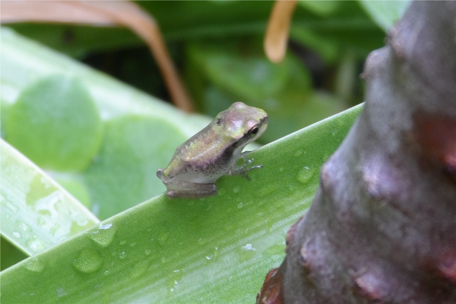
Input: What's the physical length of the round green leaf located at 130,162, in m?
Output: The true length of the round green leaf located at 130,162, not its pixel size, is 0.021 meters.
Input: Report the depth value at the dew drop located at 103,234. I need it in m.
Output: The dew drop located at 103,234 is at a depth of 0.082 meters.
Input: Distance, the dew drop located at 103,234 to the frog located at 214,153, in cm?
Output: Measured in 3D, the distance from the dew drop located at 103,234 to the frog located at 214,153 is 2.7 centimeters.
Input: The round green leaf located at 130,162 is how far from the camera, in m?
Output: The z-distance from the camera to the round green leaf located at 130,162 is 0.114 meters.
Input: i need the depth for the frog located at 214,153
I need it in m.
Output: In this image, the depth of the frog located at 214,153 is roughly 0.102 meters.
